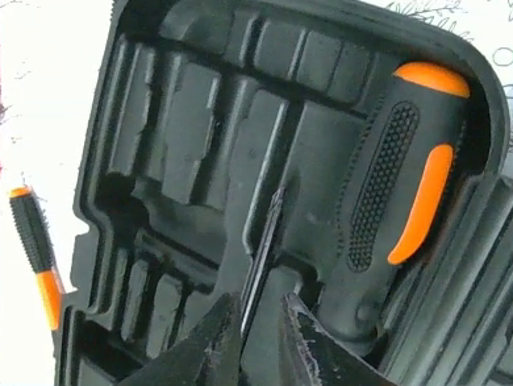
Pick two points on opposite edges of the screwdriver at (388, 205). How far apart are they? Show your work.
Actual size ≈ 2.8 cm
Edges: (342, 188), (431, 221)
Size in the image = √((431 - 342)² + (221 - 188)²) = 95 px
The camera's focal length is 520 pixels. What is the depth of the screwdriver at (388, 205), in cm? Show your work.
Distance from the camera = focal length × actual size / size in the image = 520 × 2.8 / 95 = 15.3 cm
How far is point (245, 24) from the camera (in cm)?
18.1
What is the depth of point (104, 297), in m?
0.224
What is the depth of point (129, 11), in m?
0.180
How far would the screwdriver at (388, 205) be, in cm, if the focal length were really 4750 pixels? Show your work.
Distance from the camera = focal length × actual size / size in the image = 4750 × 2.8 / 95 = 140.0 cm
